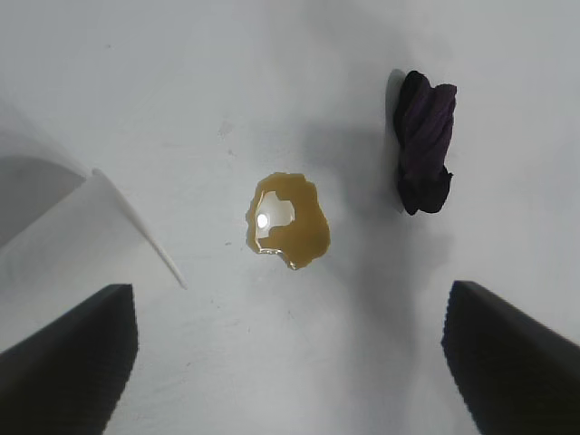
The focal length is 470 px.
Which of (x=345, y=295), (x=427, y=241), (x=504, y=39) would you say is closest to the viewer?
(x=345, y=295)

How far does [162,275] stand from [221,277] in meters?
0.042

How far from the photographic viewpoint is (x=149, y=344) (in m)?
0.287

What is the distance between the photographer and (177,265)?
0.976 feet

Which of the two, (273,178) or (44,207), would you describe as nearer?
(44,207)

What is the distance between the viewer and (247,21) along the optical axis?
12.87 inches

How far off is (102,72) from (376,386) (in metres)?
0.330

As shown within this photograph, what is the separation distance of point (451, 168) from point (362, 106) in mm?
139

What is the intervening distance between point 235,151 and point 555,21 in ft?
1.702

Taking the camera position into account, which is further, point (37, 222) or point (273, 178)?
point (273, 178)

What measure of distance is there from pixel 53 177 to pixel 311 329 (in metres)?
0.214

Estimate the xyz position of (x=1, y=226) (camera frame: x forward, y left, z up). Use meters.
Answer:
(0.239, 0.149, -0.010)

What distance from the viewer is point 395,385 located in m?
0.429

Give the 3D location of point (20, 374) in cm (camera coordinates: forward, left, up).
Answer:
(7.7, 4.5, -2.8)

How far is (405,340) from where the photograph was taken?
1.435 feet

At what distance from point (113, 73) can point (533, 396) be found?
26.4 cm

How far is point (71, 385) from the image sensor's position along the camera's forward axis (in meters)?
0.085

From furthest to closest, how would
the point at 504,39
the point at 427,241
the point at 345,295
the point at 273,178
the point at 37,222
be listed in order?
the point at 504,39 > the point at 427,241 > the point at 345,295 > the point at 273,178 > the point at 37,222

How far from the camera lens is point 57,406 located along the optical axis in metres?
0.080

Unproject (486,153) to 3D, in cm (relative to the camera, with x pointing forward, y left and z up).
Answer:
(51.8, -21.0, 5.8)

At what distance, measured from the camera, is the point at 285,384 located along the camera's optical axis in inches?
13.86

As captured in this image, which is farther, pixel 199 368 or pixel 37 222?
pixel 199 368

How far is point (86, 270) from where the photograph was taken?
26.4 cm
